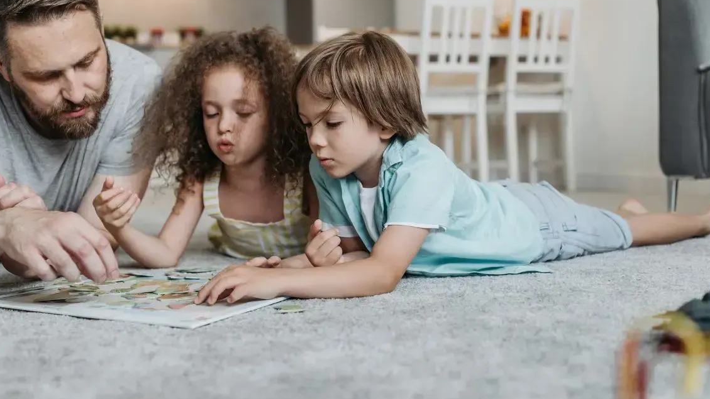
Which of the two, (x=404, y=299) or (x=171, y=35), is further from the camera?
(x=171, y=35)

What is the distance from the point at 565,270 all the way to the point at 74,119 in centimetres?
93

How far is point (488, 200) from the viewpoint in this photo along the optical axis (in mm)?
1551

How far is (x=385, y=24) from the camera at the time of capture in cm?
657

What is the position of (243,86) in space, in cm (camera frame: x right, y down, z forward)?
(-21, -21, 151)

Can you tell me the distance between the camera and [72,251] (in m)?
1.02

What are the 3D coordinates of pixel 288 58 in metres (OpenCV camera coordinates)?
(-0.13, -0.28, 1.60)

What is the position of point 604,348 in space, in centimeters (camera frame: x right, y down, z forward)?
(28, 17, 91)

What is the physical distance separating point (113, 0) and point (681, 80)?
5137 mm

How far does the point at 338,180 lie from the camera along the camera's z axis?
1439 millimetres

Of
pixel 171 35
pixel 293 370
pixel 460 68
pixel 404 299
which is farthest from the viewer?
pixel 171 35

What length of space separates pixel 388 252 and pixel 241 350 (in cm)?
41

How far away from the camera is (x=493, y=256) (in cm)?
148

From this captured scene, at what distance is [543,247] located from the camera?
5.30ft

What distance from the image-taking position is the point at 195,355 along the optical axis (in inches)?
34.8

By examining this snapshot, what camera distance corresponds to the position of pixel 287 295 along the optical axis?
1.19 metres

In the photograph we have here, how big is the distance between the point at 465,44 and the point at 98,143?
2748 mm

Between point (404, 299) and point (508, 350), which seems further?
point (404, 299)

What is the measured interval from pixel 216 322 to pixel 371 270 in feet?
0.90

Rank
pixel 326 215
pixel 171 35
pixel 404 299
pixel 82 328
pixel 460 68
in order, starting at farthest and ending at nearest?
1. pixel 171 35
2. pixel 460 68
3. pixel 326 215
4. pixel 404 299
5. pixel 82 328

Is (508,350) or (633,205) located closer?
(508,350)

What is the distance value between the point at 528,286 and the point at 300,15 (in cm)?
563

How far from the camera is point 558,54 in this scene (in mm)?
4282
